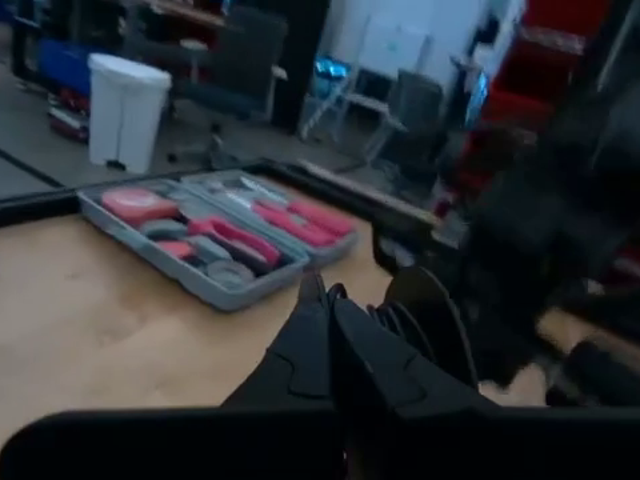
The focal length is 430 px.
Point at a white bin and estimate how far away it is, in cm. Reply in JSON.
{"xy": [131, 86], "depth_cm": 238.9}
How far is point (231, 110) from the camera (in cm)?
299.1
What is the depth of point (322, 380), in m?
0.066
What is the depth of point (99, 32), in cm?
330.6
